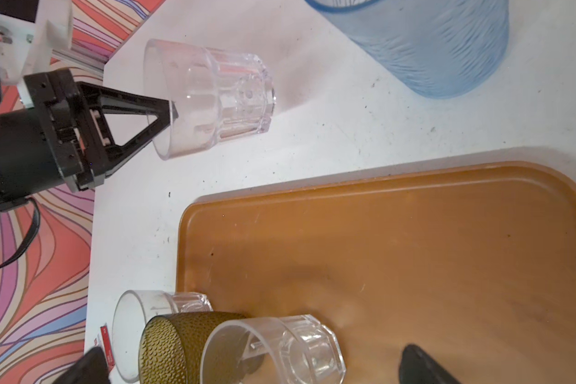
> Horizontal alignment with the smooth orange-brown tray at <454, 261> requires moving which way, left or right? Tell me briefly.
Relative to the gripper, the smooth orange-brown tray at <454, 261> is on the right.
> Where along the depth axis is the smooth orange-brown tray at <454, 261>, counting from the camera? Roughly is fine. Tell me briefly.
The smooth orange-brown tray at <454, 261> sits 8 inches from the camera.
